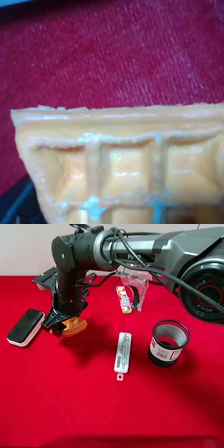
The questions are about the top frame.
- depth difference (pixel (204, 96) farther than the waffle at (128, 160)) (cm): 7
- depth difference (pixel (191, 36) farther than pixel (34, 180)) (cm): 6
- depth difference (pixel (24, 48) farther than pixel (64, 159)) (cm): 7
